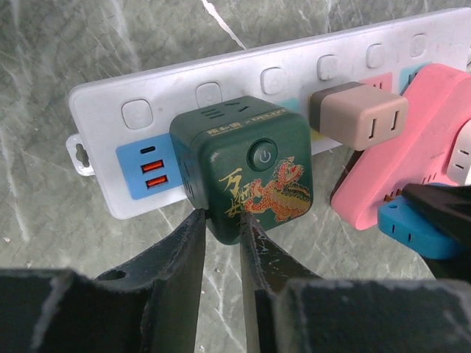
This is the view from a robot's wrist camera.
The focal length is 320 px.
From the viewpoint of someone standing in front of the camera but facing away from the lens, on which side, right or left, does the white power strip at pixel (125, 107) sit relative to the plug at pixel (357, 113)?
left

If the wrist camera were aimed at the plug at pixel (357, 113), which way should it pan to aim at the white power strip at pixel (125, 107), left or right?
left

